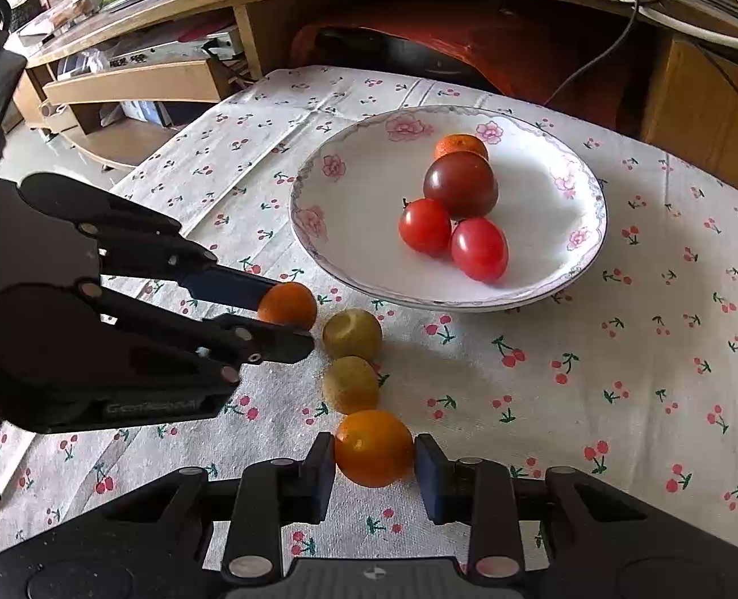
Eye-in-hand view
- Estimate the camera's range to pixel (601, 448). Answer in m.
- Around 0.161 m.
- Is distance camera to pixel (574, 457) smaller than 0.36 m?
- Yes.
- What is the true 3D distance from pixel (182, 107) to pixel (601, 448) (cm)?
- Around 82.0 cm.
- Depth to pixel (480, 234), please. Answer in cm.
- Around 20.5 cm.
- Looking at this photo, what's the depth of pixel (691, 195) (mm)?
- Around 242 mm.
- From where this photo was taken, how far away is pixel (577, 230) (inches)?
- Around 8.5 in.
